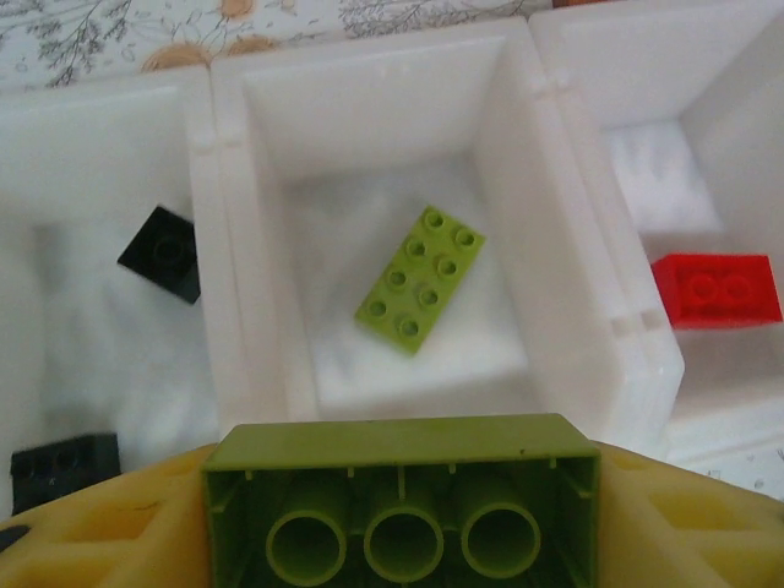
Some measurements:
How much does the green brick at (x=401, y=309) measure along its longest side? Measure in m. Round it. Answer: 0.06 m.
how wide would u say the green brick at (x=401, y=309) is
Measure in m. Round it. Answer: 0.03 m.
Tell me how far it is between the green brick at (x=401, y=309) and the red block at (x=708, y=290). Measure in m. Round it. Answer: 0.14 m.
